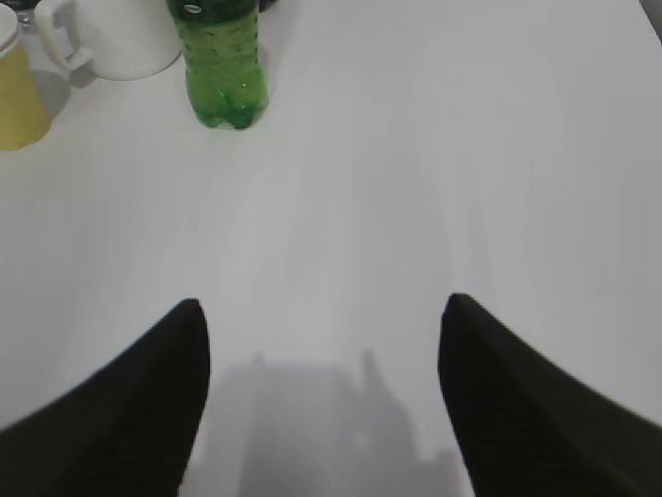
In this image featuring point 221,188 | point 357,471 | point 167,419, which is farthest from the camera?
point 221,188

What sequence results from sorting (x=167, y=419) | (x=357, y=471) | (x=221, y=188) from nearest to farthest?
1. (x=167, y=419)
2. (x=357, y=471)
3. (x=221, y=188)

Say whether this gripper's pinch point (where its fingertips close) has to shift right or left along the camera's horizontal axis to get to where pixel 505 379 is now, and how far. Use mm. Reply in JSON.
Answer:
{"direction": "right", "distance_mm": 30}

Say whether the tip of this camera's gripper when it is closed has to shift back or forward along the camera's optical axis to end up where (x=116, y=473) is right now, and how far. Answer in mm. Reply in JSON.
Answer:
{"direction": "back", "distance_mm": 50}

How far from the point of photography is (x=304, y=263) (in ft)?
1.072

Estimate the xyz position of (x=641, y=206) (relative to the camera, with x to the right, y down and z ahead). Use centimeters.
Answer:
(21.5, -1.6, 35.6)

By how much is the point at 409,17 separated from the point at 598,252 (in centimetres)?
28.9

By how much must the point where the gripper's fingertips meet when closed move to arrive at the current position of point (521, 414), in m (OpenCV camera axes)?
(0.030, 0.003, -0.044)

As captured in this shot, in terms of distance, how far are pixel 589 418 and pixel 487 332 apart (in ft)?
0.092

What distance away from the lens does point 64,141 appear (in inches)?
15.08

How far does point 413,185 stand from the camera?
367mm

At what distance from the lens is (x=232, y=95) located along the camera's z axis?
0.372 metres

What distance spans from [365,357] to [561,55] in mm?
337

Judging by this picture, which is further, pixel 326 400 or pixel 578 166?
pixel 578 166

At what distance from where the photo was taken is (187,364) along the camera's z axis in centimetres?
10.3

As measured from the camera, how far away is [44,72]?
426 millimetres

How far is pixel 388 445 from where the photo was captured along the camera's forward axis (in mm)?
263

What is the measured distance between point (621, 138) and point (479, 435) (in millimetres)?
372

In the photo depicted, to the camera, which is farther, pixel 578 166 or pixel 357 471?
pixel 578 166

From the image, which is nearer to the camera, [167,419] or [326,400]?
[167,419]

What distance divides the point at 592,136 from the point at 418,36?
0.587ft

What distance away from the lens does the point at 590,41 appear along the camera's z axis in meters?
0.467

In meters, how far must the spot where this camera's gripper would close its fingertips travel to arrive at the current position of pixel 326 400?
0.169

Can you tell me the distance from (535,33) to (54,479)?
1.696ft

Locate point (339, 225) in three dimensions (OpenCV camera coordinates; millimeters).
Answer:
(4, -3, 345)

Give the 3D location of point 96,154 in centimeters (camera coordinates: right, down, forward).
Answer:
(-17.4, -5.5, 37.6)

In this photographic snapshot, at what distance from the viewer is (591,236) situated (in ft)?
1.122
